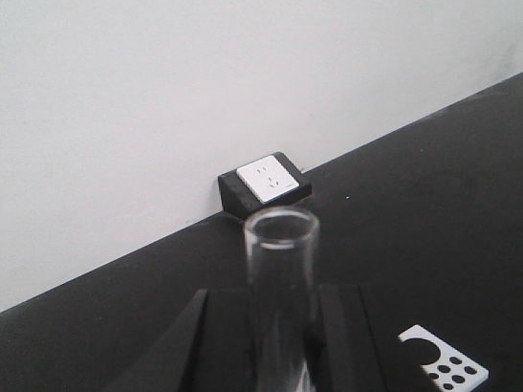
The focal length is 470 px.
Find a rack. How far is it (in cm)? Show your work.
Position in the image: (444, 363)
Edge pixels: (417, 324), (472, 391)
Apparent span = sqrt((472 - 417)^2 + (391 - 324)^2) = 87 px
True span ≈ 6.9 cm
Distance = focal length * true span / apparent span = 470 * 6.9 / 87 = 37.3 cm
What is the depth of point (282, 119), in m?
0.901
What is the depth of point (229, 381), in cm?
8.6
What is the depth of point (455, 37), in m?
1.196
